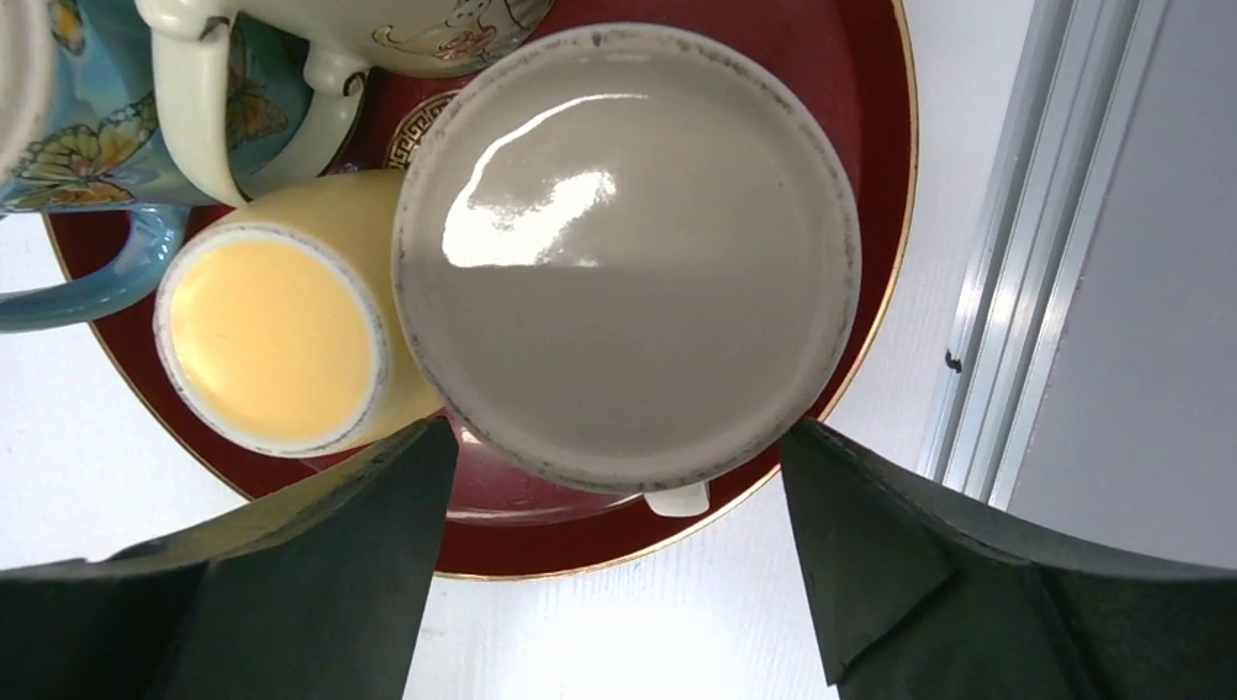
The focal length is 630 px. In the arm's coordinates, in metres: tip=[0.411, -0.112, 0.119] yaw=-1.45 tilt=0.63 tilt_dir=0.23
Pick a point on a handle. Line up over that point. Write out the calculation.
Handle: pixel (75, 302)
Spot straight below the gripper: (614, 430)
Offset right in the image ≈ -0.181 m
Offset up in the image ≈ 0.021 m
Image right, in the arm's axes = (cos(yaw), sin(yaw)) = (cos(-1.45), sin(-1.45)) = (0.121, -0.993)
Image up, in the arm's axes = (-sin(yaw), cos(yaw)) = (0.993, 0.121)
Move = offset right * image right + offset up * image up = -0.181 * (0.121, -0.993) + 0.021 * (0.993, 0.121) = (-0.001, 0.182) m
New position = tip + move = (0.411, -0.112) + (-0.001, 0.182) = (0.410, 0.070) m
Distance to move = sqrt((-0.001)^2 + 0.182^2) = 0.182 m
Lined up to begin with (within 0.02 m)? 0.182 >= 0.02, so no
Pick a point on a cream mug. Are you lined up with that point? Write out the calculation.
Cream mug: pixel (289, 365)
Spot straight below the gripper: (614, 430)
Offset right in the image ≈ -0.077 m
Offset up in the image ≈ 0.015 m
Image right, in the arm's axes = (cos(yaw), sin(yaw)) = (cos(-1.45), sin(-1.45)) = (0.121, -0.993)
Image up, in the arm's axes = (-sin(yaw), cos(yaw)) = (0.993, 0.121)
Move = offset right * image right + offset up * image up = -0.077 * (0.121, -0.993) + 0.015 * (0.993, 0.121) = (0.006, 0.078) m
New position = tip + move = (0.411, -0.112) + (0.006, 0.078) = (0.417, -0.034) m
Distance to move = sqrt(0.006^2 + 0.078^2) = 0.078 m
Lined up (within 0.02 m)? 0.078 >= 0.02, so no
